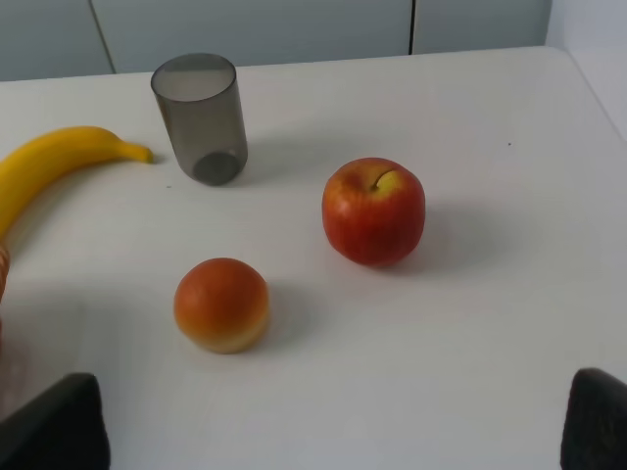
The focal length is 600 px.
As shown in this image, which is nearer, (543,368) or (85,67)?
(543,368)

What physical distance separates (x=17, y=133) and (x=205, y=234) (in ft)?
0.845

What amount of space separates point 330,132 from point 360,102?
0.195 ft

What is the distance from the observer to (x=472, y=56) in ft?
2.274

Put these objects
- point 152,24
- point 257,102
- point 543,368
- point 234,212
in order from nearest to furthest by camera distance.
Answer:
point 543,368
point 234,212
point 257,102
point 152,24

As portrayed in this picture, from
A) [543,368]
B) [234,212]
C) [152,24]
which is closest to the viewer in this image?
[543,368]

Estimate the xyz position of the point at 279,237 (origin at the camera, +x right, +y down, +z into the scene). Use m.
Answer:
(-0.031, 0.001, 0.513)

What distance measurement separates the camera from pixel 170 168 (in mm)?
578

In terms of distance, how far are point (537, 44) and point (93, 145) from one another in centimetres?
58.0

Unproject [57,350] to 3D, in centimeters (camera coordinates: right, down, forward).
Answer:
(-19.1, 8.5, 44.6)

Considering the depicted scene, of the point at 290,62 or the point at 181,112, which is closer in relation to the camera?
the point at 181,112

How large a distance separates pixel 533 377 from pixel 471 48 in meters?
0.529

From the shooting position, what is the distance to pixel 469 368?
0.425 metres

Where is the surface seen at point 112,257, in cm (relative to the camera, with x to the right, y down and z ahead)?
(-17.1, 1.8, 50.5)

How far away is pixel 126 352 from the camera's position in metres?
0.443

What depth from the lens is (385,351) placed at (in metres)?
0.436

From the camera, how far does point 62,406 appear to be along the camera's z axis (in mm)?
101

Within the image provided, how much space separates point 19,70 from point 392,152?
58.6 cm

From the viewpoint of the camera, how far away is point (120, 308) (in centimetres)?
46.9

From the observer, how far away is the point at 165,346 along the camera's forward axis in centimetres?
44.5

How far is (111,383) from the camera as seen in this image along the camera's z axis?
42.7cm

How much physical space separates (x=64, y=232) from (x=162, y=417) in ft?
0.679
